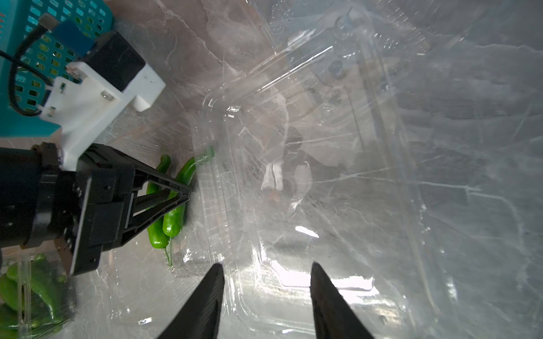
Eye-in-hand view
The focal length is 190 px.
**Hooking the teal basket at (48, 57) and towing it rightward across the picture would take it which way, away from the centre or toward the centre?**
Toward the centre

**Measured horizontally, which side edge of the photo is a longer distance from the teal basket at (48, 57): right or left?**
Right

